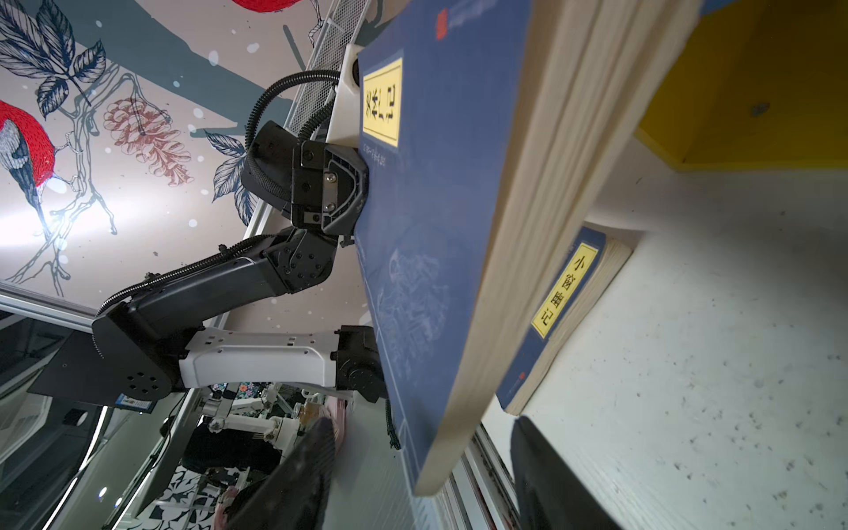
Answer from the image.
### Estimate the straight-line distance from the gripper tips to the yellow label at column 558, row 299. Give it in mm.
235 millimetres

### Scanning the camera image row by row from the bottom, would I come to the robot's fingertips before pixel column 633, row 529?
no

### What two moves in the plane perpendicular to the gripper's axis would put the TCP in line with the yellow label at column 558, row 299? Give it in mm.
134 millimetres to the right / 74 millimetres down

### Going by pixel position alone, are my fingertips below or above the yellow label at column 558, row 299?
below

